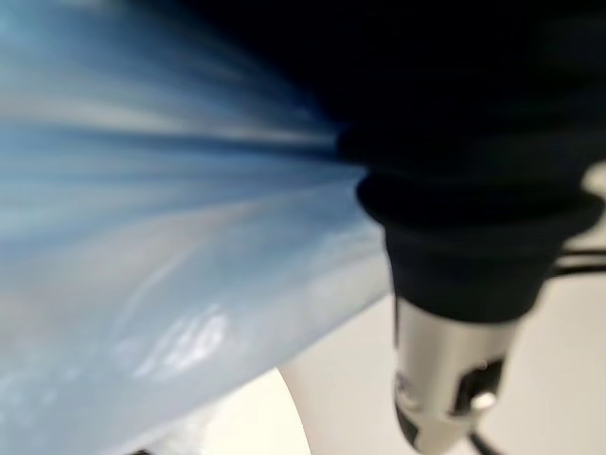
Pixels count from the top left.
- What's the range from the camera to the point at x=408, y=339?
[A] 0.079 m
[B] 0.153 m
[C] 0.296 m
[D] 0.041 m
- [B] 0.153 m
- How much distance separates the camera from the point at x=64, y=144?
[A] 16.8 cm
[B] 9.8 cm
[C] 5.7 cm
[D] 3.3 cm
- [A] 16.8 cm
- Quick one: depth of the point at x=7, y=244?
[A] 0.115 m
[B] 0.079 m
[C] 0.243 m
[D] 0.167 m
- [D] 0.167 m
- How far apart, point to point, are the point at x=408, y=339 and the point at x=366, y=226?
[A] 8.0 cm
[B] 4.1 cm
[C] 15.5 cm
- [A] 8.0 cm
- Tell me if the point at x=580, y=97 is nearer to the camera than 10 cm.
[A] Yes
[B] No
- [A] Yes
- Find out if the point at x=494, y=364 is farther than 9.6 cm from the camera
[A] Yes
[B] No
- [A] Yes
